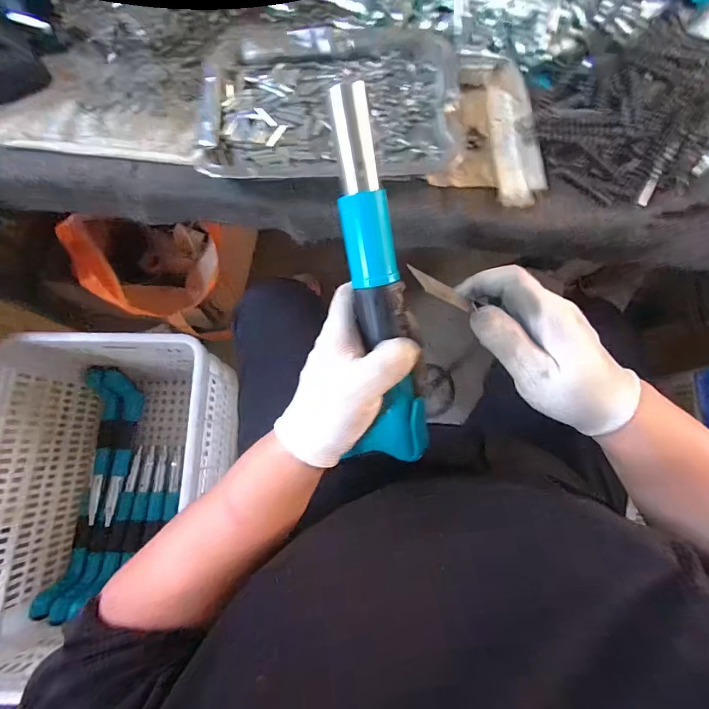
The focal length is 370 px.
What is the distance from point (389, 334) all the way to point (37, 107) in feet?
1.549

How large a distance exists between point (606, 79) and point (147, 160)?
1.567 feet

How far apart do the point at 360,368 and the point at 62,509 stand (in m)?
0.888

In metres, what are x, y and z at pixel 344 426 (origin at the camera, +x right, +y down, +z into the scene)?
(-0.006, 0.045, 0.231)

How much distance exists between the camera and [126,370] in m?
0.835

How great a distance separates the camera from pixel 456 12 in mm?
401

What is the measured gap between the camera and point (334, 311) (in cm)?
25.8

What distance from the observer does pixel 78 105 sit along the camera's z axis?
395mm

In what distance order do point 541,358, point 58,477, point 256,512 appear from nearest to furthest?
point 541,358 → point 256,512 → point 58,477

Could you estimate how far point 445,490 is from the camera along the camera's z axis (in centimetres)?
28.0

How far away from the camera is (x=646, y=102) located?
37.2 cm

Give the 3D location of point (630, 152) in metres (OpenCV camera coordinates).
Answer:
(0.276, -0.201, 0.368)

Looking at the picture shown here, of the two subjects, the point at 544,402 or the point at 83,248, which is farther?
the point at 83,248

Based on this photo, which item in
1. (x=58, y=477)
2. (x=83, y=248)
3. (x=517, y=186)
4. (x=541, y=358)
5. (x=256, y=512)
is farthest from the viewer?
(x=58, y=477)

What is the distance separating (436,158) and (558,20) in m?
0.225

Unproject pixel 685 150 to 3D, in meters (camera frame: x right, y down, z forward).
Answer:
(0.334, -0.206, 0.372)

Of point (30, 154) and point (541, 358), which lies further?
point (30, 154)

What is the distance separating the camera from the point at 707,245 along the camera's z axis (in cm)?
36.9

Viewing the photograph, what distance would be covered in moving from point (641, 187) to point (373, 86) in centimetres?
29.1

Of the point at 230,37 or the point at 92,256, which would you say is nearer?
the point at 230,37

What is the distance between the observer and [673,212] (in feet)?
1.169

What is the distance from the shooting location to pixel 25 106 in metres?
0.398

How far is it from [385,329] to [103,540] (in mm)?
897
